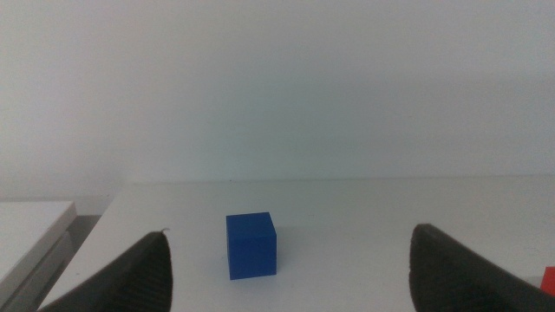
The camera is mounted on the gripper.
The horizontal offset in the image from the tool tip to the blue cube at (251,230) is 3.0 cm to the left.
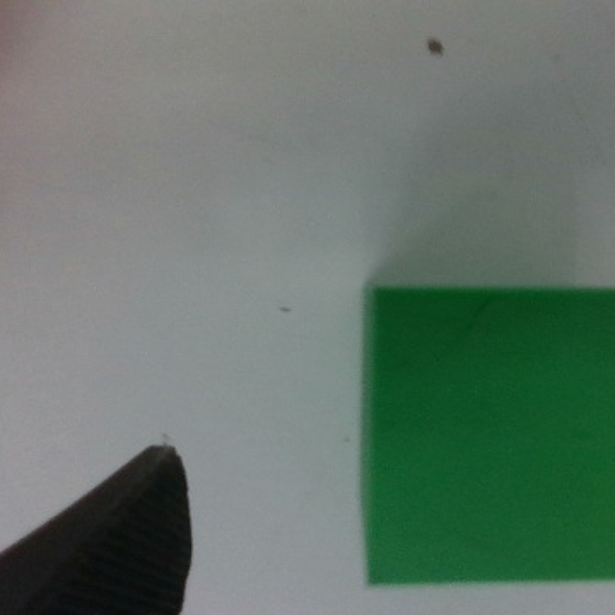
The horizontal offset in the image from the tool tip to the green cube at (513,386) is 1.9 cm to the right.
